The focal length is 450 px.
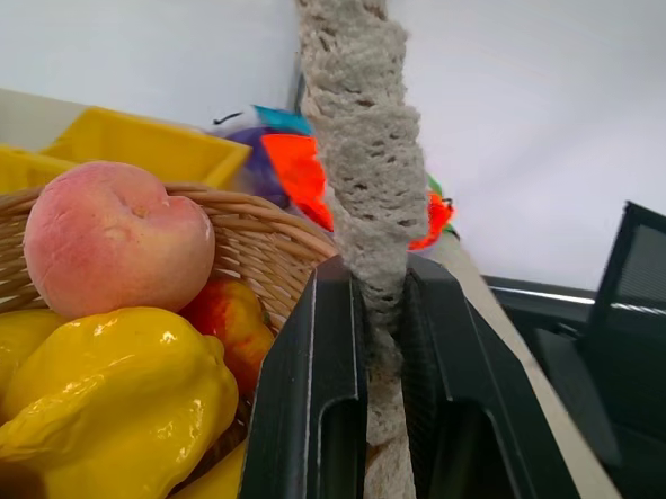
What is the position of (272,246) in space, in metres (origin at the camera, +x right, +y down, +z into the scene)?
(-0.030, -0.002, 0.219)

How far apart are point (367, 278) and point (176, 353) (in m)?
0.099

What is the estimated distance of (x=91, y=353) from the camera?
0.473ft

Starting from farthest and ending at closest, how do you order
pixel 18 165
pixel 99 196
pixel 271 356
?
pixel 18 165 > pixel 99 196 > pixel 271 356

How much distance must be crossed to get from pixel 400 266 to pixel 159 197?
14.9 cm

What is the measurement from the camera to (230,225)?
0.740 ft

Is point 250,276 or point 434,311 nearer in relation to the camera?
point 434,311

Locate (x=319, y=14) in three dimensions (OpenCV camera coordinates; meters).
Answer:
(-0.002, -0.037, 0.070)

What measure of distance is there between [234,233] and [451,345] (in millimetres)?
177

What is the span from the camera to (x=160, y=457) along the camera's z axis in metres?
0.142

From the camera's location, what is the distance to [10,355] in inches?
6.77

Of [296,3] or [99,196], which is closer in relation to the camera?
[296,3]

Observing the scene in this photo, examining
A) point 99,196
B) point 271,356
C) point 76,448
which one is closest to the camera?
point 271,356

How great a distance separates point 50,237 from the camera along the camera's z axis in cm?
16.6

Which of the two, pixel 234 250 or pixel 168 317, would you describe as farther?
pixel 234 250

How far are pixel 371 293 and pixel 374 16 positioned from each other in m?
0.046

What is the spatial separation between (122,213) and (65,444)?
0.086 m

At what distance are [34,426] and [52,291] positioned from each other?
6.1 centimetres

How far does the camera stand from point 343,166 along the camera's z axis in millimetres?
75

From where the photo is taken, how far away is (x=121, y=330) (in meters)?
0.152

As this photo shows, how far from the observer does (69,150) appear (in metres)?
0.372

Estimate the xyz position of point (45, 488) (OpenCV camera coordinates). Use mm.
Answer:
(-87, 72, 132)

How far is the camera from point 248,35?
0.807 metres
